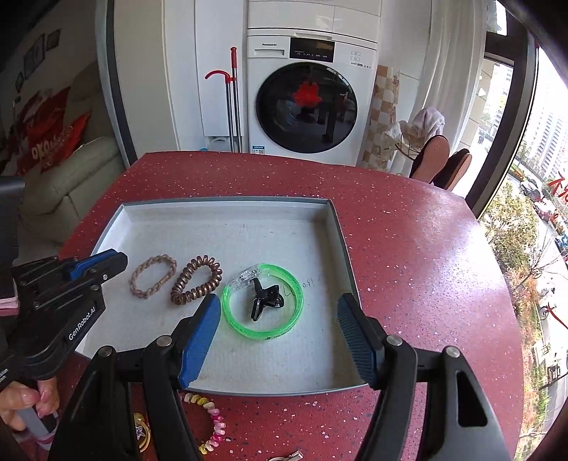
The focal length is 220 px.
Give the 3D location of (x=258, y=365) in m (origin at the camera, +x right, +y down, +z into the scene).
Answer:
(-0.017, 0.105, 0.164)

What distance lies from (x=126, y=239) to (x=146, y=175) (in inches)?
7.26

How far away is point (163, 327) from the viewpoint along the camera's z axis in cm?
17.9

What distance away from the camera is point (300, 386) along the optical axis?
6.02 inches

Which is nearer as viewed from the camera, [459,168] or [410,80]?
[459,168]

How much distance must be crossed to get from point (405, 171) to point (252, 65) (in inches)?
37.51

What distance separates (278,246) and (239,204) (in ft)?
0.231

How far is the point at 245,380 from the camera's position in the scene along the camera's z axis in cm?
15.4

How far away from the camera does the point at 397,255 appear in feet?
0.827

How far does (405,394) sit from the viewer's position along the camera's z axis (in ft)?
0.150

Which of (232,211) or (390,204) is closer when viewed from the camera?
(232,211)

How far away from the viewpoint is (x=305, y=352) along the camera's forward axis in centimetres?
17.3

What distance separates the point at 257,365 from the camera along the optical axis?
164mm

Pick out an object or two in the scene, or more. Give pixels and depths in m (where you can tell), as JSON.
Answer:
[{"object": "metal clip", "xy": [288, 456]}, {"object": "green bangle", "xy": [263, 301]}, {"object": "pastel spiral hair tie", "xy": [209, 422]}, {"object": "beige braided band", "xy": [153, 270]}, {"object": "grey tray", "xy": [337, 235], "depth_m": 0.231}, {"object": "brown spiral hair tie", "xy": [196, 279]}]

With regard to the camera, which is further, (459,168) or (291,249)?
(459,168)

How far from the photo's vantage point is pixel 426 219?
30.2 cm

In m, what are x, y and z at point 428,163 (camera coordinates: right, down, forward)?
(0.527, -0.276, 0.595)

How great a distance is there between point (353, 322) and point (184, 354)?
0.236ft
